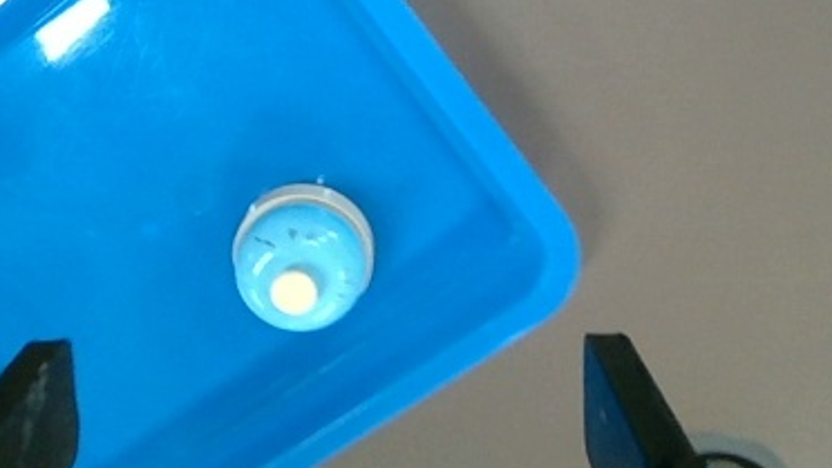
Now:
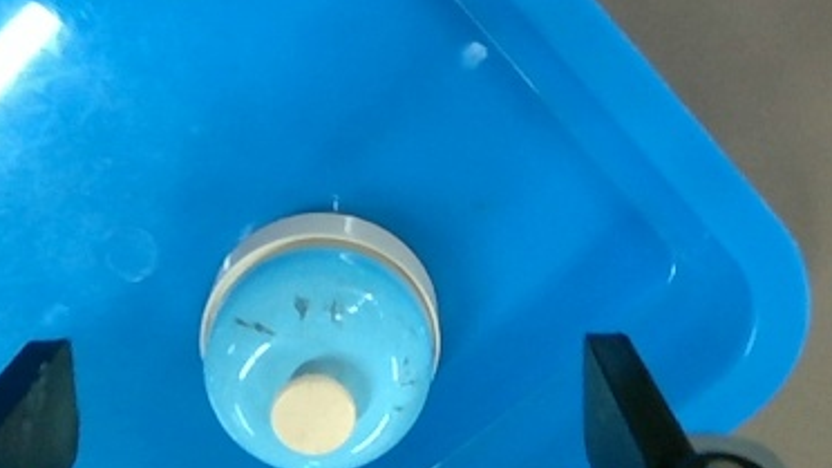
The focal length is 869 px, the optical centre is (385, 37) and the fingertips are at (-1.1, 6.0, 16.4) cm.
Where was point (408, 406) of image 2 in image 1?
[348, 295]
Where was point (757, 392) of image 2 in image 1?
[541, 310]
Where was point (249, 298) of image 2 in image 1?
[263, 228]
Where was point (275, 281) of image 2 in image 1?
[278, 219]
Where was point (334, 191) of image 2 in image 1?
[320, 172]
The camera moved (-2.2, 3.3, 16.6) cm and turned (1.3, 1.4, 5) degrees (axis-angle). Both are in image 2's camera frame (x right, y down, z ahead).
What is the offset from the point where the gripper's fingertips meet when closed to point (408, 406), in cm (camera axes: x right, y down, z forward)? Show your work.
In image 1: (348, 295)
Lens distortion: small
Corrected for the turn = (348, 295) rotated by (-1.3, -1.4, -5) degrees = (350, 320)
Shift in y = 320 - 406 = -86 px
Pixels from centre = 320 - 37 = 283 px
Depth = (focal length * move down - pixels from centre * move ahead) / shift = (869 * 3.3 - 283 * 16.6) / (-86) = (2867.7 - 4697.8) / (-86) = -1830.1 / (-86) = 21.3 cm
Right of the camera = (x - centre x) * depth / focal length = (408 - 385) * 21.3 / 869 = 0.6 cm
Down from the camera = (y - centre y) * depth / focal length = (406 - 37) * 21.3 / 869 = 9.0 cm
From the fingertips = (right, down, depth) - fingertips = (0.6, 9.0, 21.3) - (-1.1, 6.0, 16.4) = (1.7, 3.0, 4.9) cm
Would the fingertips close on that exact spot? no
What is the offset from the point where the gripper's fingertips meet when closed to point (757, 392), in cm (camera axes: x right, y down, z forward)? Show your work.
In image 1: (541, 310)
Lens distortion: small
Corrected for the turn = (541, 310) rotated by (-1.3, -1.4, -5) degrees = (544, 317)
Shift in x = 544 - 757 = -213 px
Pixels from centre = 544 - 385 = 159 px
Depth = (focal length * move right - pixels from centre * move ahead) / shift = (869 * (-2.2) - 159 * 16.6) / (-213) = (-1911.8 - 2639.4) / (-213) = -4551.2 / (-213) = 21.4 cm
Right of the camera: about 9.3 cm
Down from the camera: about 8.9 cm
From the fingertips = (right, down, depth) - fingertips = (9.3, 8.9, 21.4) - (-1.1, 6.0, 16.4) = (10.4, 2.9, 5.0) cm
Would the fingertips close on that exact spot? no
